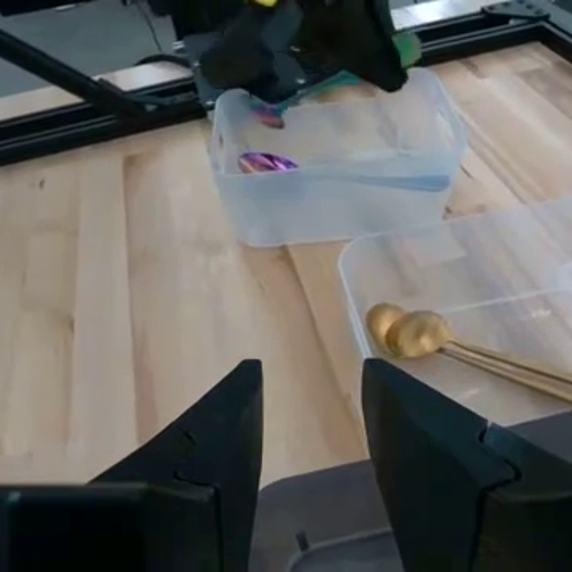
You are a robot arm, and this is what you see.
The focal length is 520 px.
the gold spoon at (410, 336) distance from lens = 0.352m
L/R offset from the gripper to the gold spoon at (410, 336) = 0.085m right
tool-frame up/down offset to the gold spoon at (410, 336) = 0.098m down
